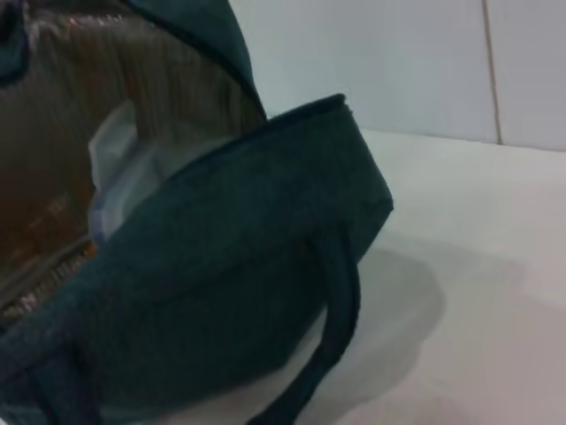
camera-to-surface at (399, 262) distance: 370 millimeters
camera-nearest of the surface at (442, 71) and the surface at (422, 355): The surface at (422, 355)
excess range of the surface at (398, 112) relative to the surface at (415, 275): 151 millimeters
the surface at (450, 169) z-depth: 447 millimeters
distance the surface at (415, 275) to the surface at (447, 197): 91 millimeters
Distance (the surface at (422, 355), the surface at (450, 169)): 196 millimeters
the surface at (447, 197) camera distance: 417 millimeters
